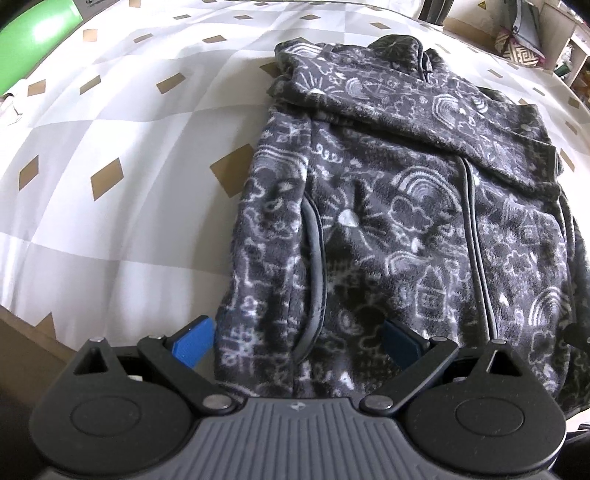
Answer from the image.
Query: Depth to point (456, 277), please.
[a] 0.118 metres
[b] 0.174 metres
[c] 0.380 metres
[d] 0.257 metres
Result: b
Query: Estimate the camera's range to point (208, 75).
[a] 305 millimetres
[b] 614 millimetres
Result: a
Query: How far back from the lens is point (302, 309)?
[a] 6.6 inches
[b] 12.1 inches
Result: a
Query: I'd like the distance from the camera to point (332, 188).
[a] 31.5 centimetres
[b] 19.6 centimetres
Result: b
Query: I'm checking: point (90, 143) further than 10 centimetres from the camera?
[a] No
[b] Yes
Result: b
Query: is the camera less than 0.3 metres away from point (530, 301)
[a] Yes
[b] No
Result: a
